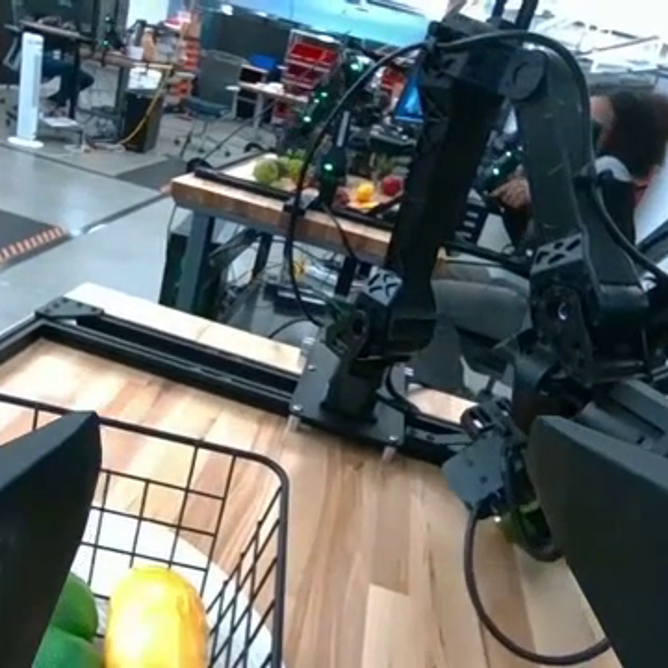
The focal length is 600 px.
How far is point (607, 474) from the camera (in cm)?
8.6
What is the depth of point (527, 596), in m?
0.505
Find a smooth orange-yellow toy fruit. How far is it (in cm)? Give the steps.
Location: (154, 631)
Edge pixels: (108, 616), (205, 616)
Size in pixels = 205 − 108 = 97 px
True size ≈ 5.4 cm
Depth = focal length × true size ÷ size in pixels = 600 × 5.4 ÷ 97 = 33.4 cm
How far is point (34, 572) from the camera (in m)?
0.082
